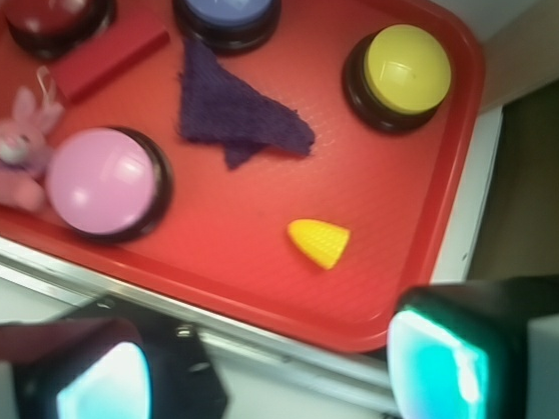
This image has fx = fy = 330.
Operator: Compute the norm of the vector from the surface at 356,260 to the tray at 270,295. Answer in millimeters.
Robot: 73
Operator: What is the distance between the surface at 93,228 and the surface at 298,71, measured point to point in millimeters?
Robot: 193
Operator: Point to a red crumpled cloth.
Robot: not in view
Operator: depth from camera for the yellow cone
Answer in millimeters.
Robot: 234
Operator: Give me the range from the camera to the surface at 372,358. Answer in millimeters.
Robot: 252
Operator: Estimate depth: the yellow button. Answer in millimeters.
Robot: 241
